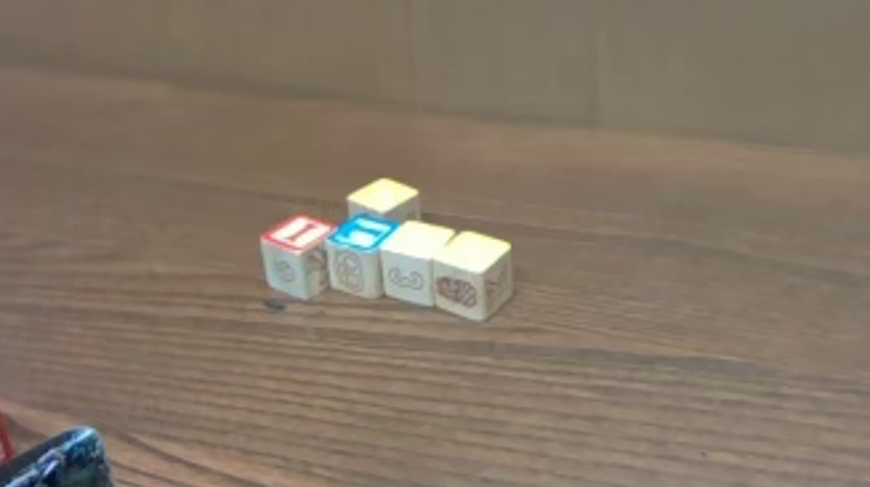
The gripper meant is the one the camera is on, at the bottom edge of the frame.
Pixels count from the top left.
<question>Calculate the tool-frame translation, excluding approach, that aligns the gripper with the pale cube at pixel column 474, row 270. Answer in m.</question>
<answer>left: 0.026 m / down: 0.151 m</answer>
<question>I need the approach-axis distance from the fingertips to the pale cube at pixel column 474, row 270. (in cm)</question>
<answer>28.7 cm</answer>
